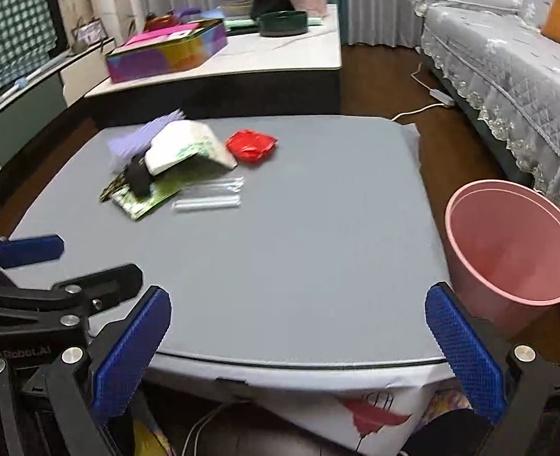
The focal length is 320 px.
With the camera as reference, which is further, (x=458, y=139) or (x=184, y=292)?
(x=458, y=139)

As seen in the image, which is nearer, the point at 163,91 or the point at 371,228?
the point at 371,228

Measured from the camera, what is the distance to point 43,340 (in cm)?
7.8

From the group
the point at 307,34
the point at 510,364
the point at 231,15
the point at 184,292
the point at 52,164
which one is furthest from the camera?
the point at 52,164

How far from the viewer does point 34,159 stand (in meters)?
1.311

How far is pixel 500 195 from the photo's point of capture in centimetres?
44.3

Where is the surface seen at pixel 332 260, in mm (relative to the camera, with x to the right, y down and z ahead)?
(57, 35, 337)

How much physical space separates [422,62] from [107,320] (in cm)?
213.0

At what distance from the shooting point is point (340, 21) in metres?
1.876

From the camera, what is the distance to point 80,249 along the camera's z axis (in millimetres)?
387

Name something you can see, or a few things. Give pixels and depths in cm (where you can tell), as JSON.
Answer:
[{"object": "TV stand", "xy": [13, 95]}, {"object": "pink bin", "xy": [513, 246], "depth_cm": 47.6}]

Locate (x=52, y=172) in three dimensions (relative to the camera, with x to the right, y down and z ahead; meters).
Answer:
(-1.089, -0.234, 1.193)

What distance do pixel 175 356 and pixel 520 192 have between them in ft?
1.847

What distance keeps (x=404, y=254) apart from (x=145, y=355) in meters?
0.299

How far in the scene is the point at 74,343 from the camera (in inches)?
3.28

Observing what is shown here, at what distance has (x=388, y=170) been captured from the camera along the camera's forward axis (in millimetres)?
434

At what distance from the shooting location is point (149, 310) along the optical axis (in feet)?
0.312

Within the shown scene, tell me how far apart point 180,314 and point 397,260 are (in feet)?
0.780
